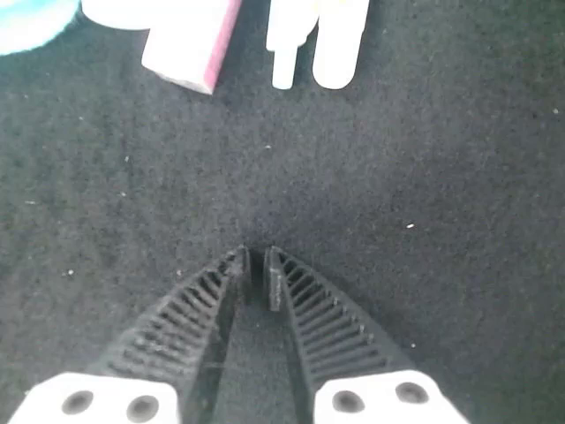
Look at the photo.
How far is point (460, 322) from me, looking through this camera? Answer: 4.8 inches
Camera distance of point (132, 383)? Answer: 2.8 inches
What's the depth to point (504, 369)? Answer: 4.9 inches
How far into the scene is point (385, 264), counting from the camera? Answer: 4.8 inches
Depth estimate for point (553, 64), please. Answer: 4.3 inches
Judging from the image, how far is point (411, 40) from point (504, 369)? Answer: 4.0 inches
